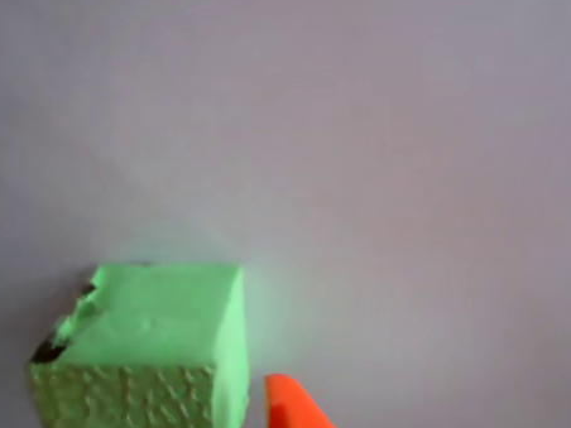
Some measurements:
Does the gap between the lens and the green block located at (x=143, y=388) exceed 200 mm? (yes/no)
(Use 'unknown' if it's out of view.) No
How far does the camera sit from the spot at pixel (x=427, y=311)? Approximately 87 mm
